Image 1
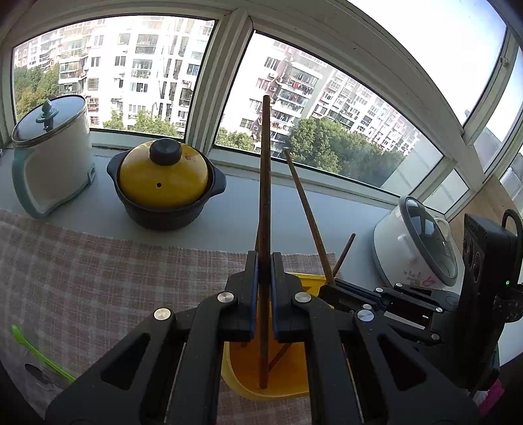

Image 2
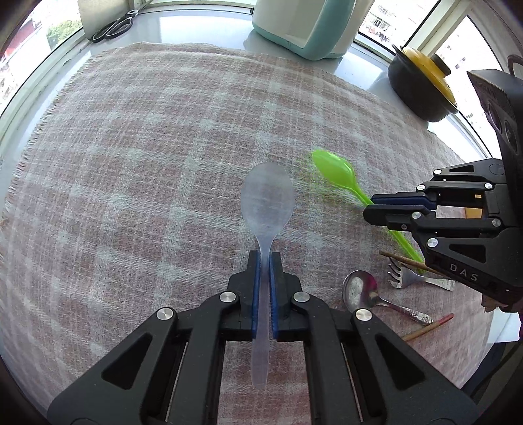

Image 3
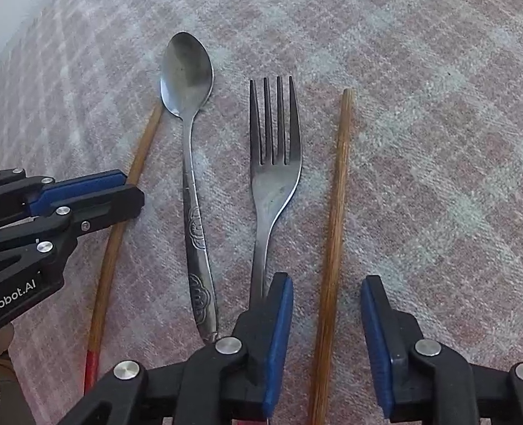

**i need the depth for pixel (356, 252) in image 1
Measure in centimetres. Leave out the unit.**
44

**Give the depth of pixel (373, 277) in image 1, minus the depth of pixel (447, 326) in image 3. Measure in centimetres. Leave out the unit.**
30

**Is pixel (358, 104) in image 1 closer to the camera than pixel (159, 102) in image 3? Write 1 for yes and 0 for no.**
0

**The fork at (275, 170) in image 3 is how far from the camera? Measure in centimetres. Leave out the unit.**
15

